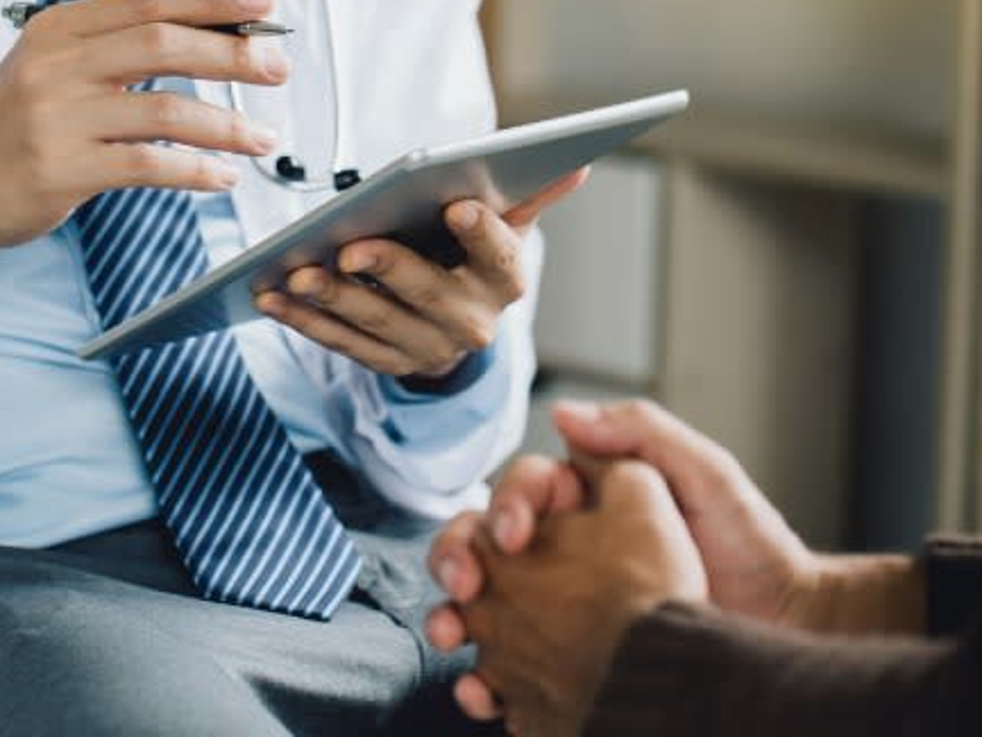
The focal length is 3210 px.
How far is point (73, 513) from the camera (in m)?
1.52
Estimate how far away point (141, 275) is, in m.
1.54
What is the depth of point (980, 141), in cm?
222.7
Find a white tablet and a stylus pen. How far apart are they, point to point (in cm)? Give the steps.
White tablet: at (393, 214), depth ≈ 139.3 cm
Stylus pen: at (227, 28), depth ≈ 140.7 cm
Difference in the image plane ≈ 10.9 cm
Depth difference = 140.7 - 139.3 = 1.4 cm
Total distance = √(difference in the image plane² + depth difference²) = √(10.9² + 1.4²) = 11.0 cm
